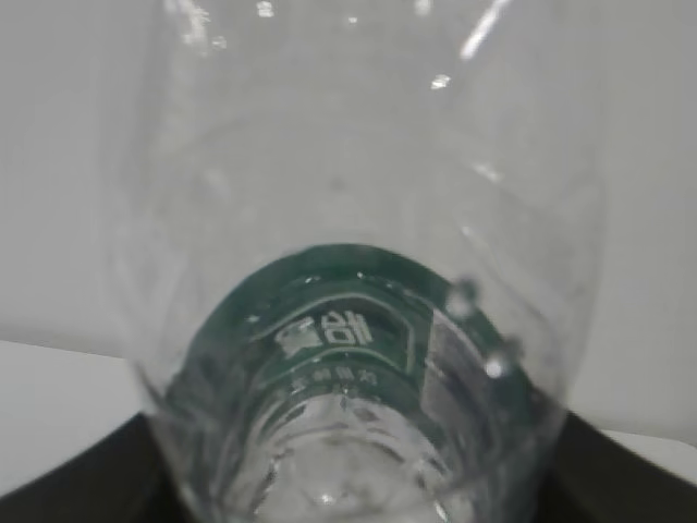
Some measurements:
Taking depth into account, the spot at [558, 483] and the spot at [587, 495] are 0.4 centimeters apart.
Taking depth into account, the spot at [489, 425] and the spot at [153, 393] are 38.9 centimeters apart.
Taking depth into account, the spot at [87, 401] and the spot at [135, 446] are 40.0 centimeters apart.
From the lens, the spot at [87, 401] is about 42.3 centimeters away.
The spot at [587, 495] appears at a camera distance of 6.3 centimeters.
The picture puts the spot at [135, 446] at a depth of 7.6 centimeters.
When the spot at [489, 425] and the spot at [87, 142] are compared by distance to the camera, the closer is the spot at [489, 425].
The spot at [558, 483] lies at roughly 6.6 centimeters from the camera.
